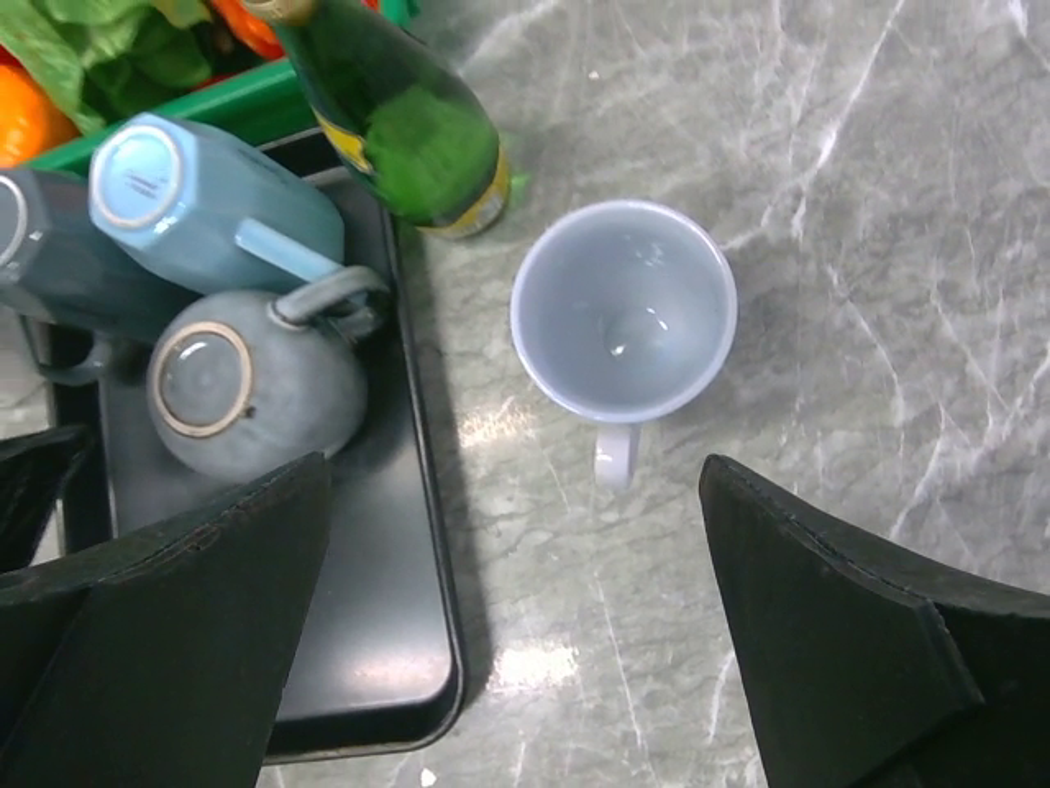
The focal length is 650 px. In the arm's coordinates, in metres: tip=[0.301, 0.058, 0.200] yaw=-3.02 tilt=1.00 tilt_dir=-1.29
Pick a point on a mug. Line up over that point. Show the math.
Mug: at (625, 291)
Where the gripper would land: (592, 467)
Gap right in the image ≈ 0.010 m
Gap up in the image ≈ 0.079 m
Image right, in the arm's axes = (cos(yaw), sin(yaw)) = (cos(-3.02), sin(-3.02)) = (-0.993, -0.121)
Image up, in the arm's axes = (-sin(yaw), cos(yaw)) = (0.121, -0.993)
Move = gap right · image right + gap up · image up = 0.010 · (-0.993, -0.121) + 0.079 · (0.121, -0.993) = (0.000, -0.080) m
New position = tip + move = (0.301, 0.058) + (0.000, -0.080) = (0.301, -0.022) m
Length of the move = √(0.000² + (-0.080)²) = 0.080 m
Already lined up (within 0.02 m)? 0.080 ≥ 0.02, so no
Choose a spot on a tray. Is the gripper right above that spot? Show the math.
Tray: at (378, 682)
Where the gripper would land: (592, 467)
Gap right in the image ≈ -0.133 m
Gap up in the image ≈ -0.119 m
Image right, in the arm's axes = (cos(yaw), sin(yaw)) = (cos(-3.02), sin(-3.02)) = (-0.993, -0.121)
Image up, in the arm's axes = (-sin(yaw), cos(yaw)) = (0.121, -0.993)
Move = gap right · image right + gap up · image up = -0.133 · (-0.993, -0.121) + (-0.119) · (0.121, -0.993) = (0.118, 0.134) m
New position = tip + move = (0.301, 0.058) + (0.118, 0.134) = (0.419, 0.192) m
Length of the move = √(0.118² + 0.134²) = 0.179 m
Lined up (within 0.02 m)? 0.179 ≥ 0.02, so no
